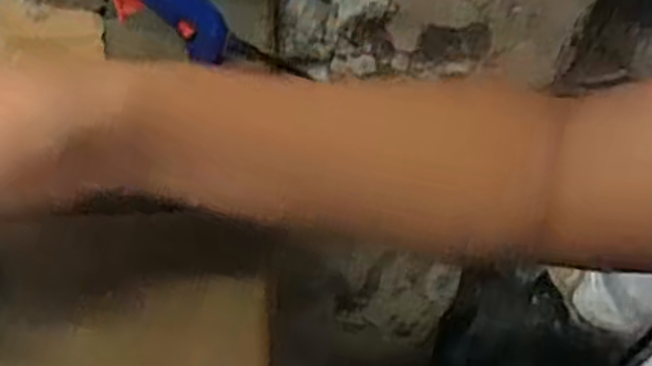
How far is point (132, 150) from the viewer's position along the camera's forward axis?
0.306m

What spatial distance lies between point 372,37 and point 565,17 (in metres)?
0.123

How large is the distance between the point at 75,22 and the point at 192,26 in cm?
7.9

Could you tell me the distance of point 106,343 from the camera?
379 millimetres

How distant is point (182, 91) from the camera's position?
1.005ft

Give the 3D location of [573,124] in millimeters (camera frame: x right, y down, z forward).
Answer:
(101, -23, 377)

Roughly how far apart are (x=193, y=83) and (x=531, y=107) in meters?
0.149

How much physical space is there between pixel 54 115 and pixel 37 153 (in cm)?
1.5

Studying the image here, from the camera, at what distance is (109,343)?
37.9cm

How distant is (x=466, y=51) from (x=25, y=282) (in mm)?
350

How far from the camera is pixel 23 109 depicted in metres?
0.270

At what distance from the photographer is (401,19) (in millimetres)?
592

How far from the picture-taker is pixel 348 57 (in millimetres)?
617

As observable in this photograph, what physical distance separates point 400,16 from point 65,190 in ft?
1.101

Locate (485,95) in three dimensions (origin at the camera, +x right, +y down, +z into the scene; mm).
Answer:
(66, -36, 376)

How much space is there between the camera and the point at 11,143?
274mm

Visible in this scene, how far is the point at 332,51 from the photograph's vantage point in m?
0.622

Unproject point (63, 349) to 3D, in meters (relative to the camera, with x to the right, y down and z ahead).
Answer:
(-0.116, 0.074, 0.374)
